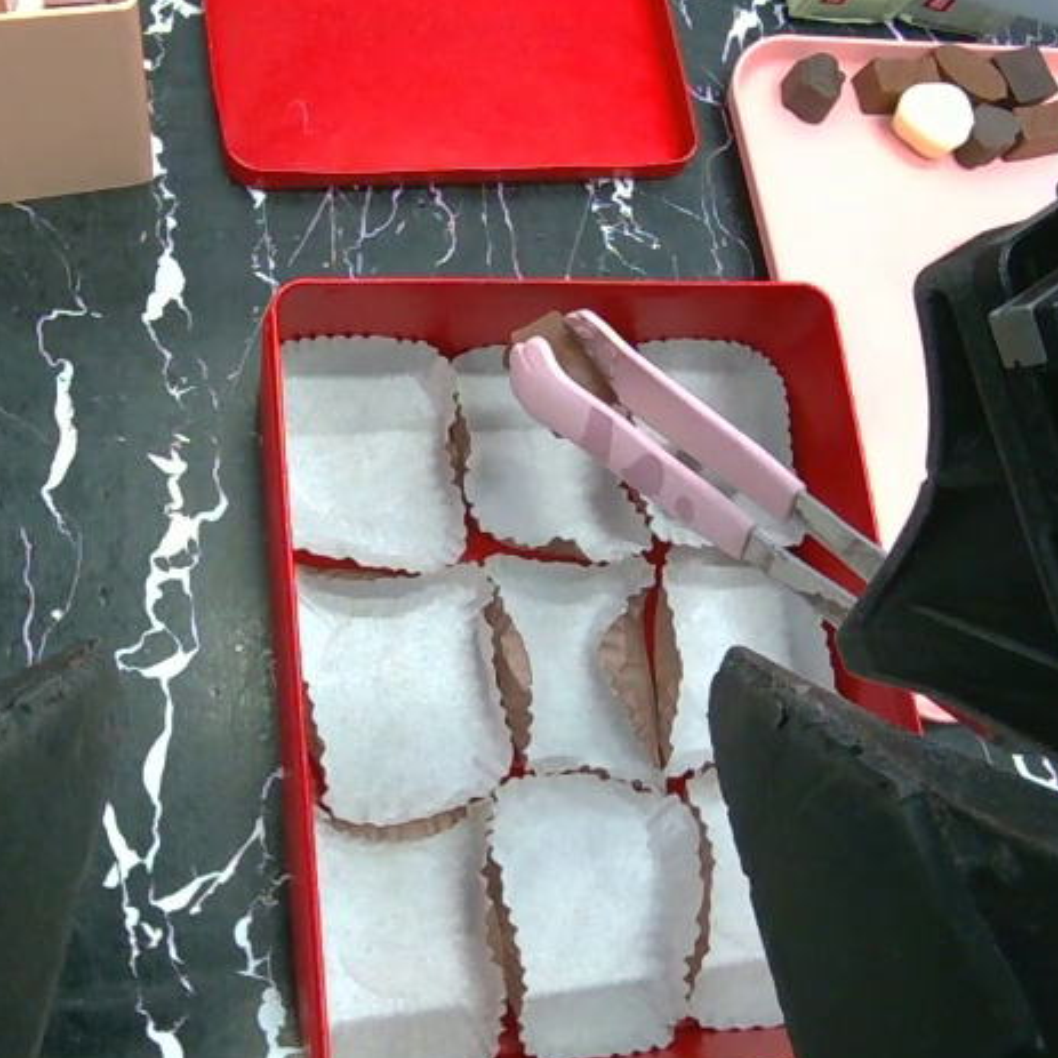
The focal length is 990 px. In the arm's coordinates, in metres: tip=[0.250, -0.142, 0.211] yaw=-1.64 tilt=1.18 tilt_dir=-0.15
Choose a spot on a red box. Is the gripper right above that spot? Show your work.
Red box: pixel (462, 314)
Spot straight below the gripper: (308, 767)
Error right in the picture: about 0.046 m
Error up in the picture: about 0.153 m
Picture right, in the arm's axes = (cos(yaw), sin(yaw)) = (cos(-1.64), sin(-1.64)) = (-0.069, -0.998)
Picture up, in the arm's axes = (-sin(yaw), cos(yaw)) = (0.998, -0.069)
Move = error right * picture right + error up * picture up = 0.046 * (-0.069, -0.998) + 0.153 * (0.998, -0.069) = (0.150, -0.056) m
New position = tip + move = (0.250, -0.142) + (0.150, -0.056) = (0.400, -0.198) m
Distance to move = sqrt(0.150^2 + (-0.056)^2) = 0.160 m
Lined up (within 0.02 m)? 0.160 >= 0.02, so no
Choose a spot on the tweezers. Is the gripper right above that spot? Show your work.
Tweezers: pixel (583, 380)
Spot straight below the gripper: (308, 767)
Error right in the picture: about 0.068 m
Error up in the picture: about 0.103 m
Picture right, in the arm's axes = (cos(yaw), sin(yaw)) = (cos(-1.64), sin(-1.64)) = (-0.069, -0.998)
Picture up, in the arm's axes = (-sin(yaw), cos(yaw)) = (0.998, -0.069)
Move = error right * picture right + error up * picture up = 0.068 * (-0.069, -0.998) + 0.103 * (0.998, -0.069) = (0.098, -0.075) m
New position = tip + move = (0.250, -0.142) + (0.098, -0.075) = (0.348, -0.217) m
Distance to move = sqrt(0.098^2 + (-0.075)^2) = 0.123 m
Lined up (within 0.02 m)? 0.123 >= 0.02, so no
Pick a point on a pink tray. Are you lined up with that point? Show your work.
Pink tray: pixel (867, 209)
Spot straight below the gripper: (308, 767)
Error right in the picture: about 0.239 m
Error up in the picture: about 0.245 m
Picture right, in the arm's axes = (cos(yaw), sin(yaw)) = (cos(-1.64), sin(-1.64)) = (-0.069, -0.998)
Picture up, in the arm's axes = (-sin(yaw), cos(yaw)) = (0.998, -0.069)
Move = error right * picture right + error up * picture up = 0.239 * (-0.069, -0.998) + 0.245 * (0.998, -0.069) = (0.228, -0.255) m
New position = tip + move = (0.250, -0.142) + (0.228, -0.255) = (0.478, -0.397) m
Distance to move = sqrt(0.228^2 + (-0.255)^2) = 0.342 m
Lined up (within 0.02 m)? 0.342 >= 0.02, so no
